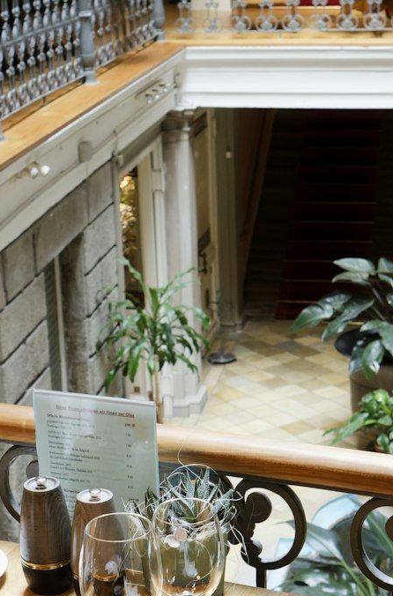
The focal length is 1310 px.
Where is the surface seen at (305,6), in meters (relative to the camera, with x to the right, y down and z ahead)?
(0.99, -2.64, 12.15)

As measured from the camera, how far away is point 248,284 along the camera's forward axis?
43.9 feet

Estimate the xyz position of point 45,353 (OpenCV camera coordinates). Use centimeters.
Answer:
(-89, 33, 774)

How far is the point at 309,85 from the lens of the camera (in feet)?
33.2

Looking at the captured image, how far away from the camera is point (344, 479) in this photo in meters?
1.96

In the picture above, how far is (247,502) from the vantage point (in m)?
2.03

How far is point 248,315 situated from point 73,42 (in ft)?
16.7

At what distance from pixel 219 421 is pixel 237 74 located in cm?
270

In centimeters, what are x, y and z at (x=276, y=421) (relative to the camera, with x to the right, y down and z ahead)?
(61, 95, 1003)

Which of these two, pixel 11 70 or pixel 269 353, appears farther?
pixel 269 353

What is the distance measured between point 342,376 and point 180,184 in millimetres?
2153

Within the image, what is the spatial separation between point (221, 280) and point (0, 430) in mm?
10326

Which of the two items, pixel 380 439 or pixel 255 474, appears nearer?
pixel 255 474

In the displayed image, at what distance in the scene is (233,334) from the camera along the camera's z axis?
12.3 m

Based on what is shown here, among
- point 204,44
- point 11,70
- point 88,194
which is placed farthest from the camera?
point 204,44

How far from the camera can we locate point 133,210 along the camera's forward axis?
1055cm

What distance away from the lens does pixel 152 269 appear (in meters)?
10.6

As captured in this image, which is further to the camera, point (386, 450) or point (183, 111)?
point (183, 111)

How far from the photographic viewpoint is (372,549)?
5703 mm

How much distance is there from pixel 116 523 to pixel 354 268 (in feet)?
25.9

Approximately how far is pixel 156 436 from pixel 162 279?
872 cm

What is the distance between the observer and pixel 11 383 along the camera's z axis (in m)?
7.05

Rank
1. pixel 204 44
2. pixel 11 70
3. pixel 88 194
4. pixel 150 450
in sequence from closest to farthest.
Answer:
pixel 150 450 < pixel 11 70 < pixel 88 194 < pixel 204 44
